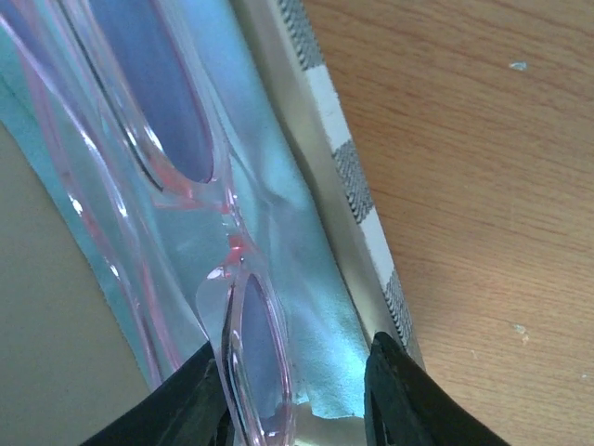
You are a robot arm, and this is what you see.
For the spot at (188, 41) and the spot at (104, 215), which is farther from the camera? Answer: spot at (104, 215)
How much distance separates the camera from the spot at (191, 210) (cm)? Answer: 11.2
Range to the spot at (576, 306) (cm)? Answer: 11.9
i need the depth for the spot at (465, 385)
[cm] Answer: 13.0
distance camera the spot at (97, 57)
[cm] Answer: 10.0
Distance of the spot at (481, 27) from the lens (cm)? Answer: 9.6
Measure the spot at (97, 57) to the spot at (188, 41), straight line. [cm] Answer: 2.8
